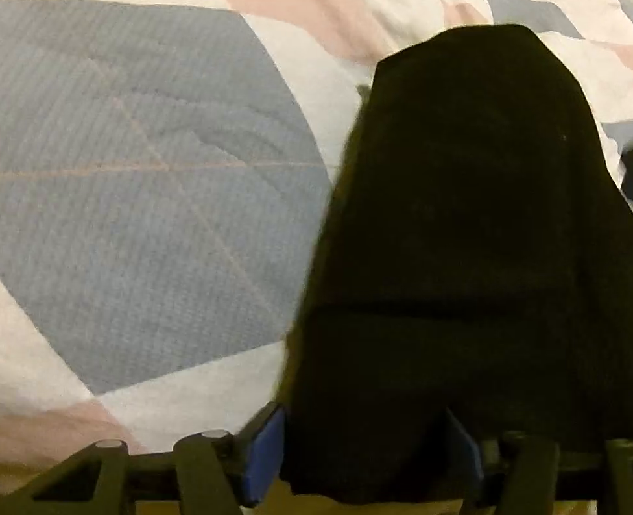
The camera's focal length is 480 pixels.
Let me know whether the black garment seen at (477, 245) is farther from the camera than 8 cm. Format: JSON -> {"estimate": true}
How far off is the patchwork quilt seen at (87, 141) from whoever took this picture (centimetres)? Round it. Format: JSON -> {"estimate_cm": 13}
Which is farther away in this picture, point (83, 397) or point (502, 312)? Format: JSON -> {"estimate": "point (502, 312)"}
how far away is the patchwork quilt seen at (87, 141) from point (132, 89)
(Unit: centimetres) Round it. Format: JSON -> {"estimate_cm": 2}
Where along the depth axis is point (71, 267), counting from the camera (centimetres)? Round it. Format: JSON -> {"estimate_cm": 13}
